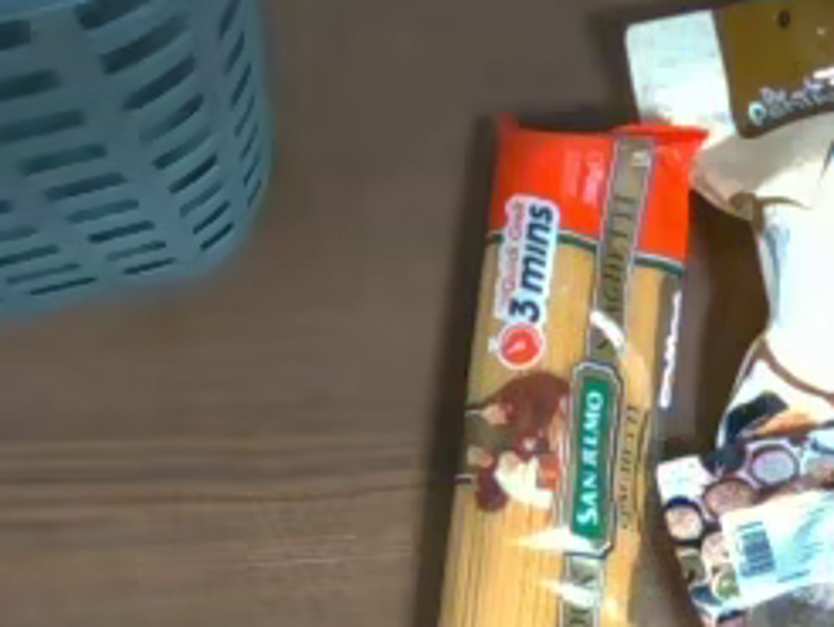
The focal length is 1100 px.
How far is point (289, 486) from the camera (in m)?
0.470
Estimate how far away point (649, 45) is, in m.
0.502
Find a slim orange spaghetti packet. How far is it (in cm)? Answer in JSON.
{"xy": [584, 259], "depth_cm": 46.4}
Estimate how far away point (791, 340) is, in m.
0.480
